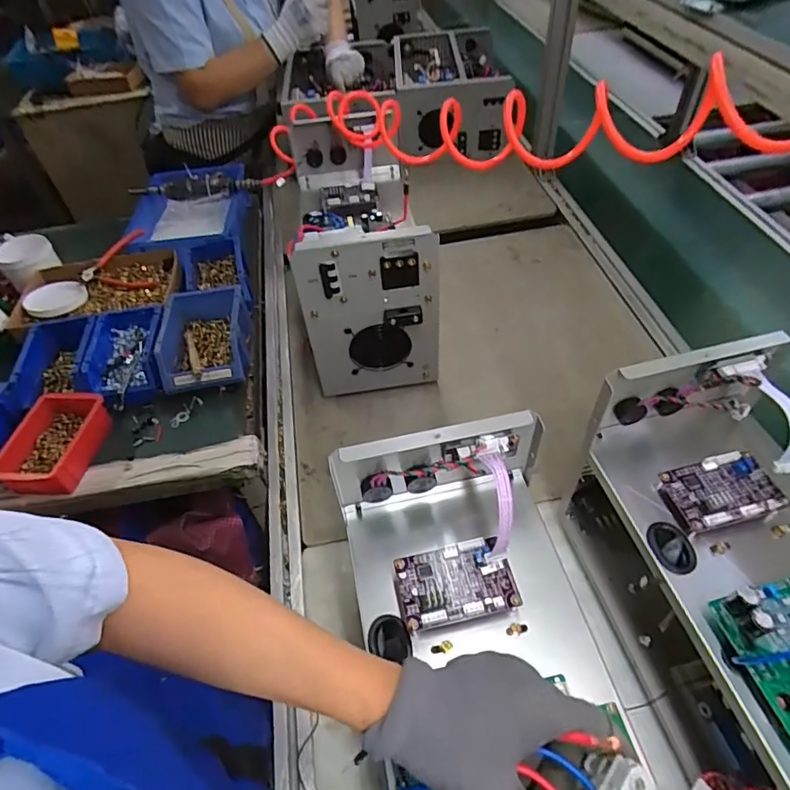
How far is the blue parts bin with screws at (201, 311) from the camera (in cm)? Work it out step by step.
Opposite edges: (195, 291), (195, 390)
True size ≈ 15.8 cm
Size in the image = 390 - 291 = 99 px
Focal length ≈ 510 px
Distance from the camera = focal length * true size / size in the image = 510 * 15.8 / 99 = 81.4 cm
